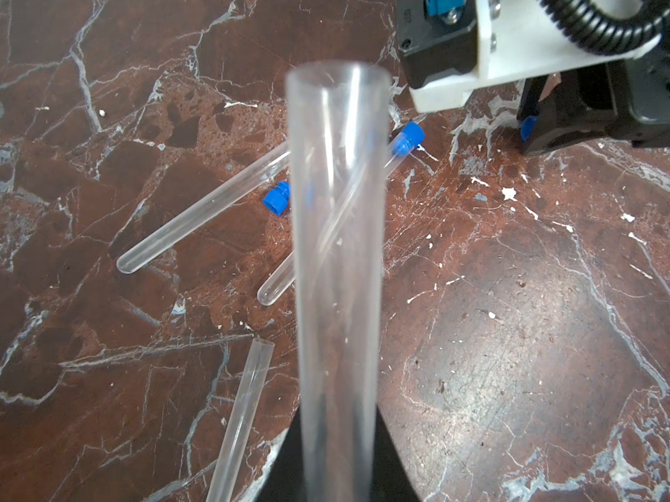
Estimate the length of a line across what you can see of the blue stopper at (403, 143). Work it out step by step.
Real size ≈ 2.4 cm
Edge pixels: (394, 153), (419, 127)
Apparent size = √((419 - 394)² + (153 - 127)²) = 36 px
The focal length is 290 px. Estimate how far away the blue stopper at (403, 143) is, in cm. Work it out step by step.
Depth = focal length · real size / apparent size = 290 · 2.4 / 36 = 19.3 cm
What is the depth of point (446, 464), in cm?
18.1
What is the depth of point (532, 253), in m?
0.200
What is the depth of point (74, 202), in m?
0.223
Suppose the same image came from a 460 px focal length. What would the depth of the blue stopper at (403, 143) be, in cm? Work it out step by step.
Depth = focal length · real size / apparent size = 460 · 2.4 / 36 = 30.7 cm
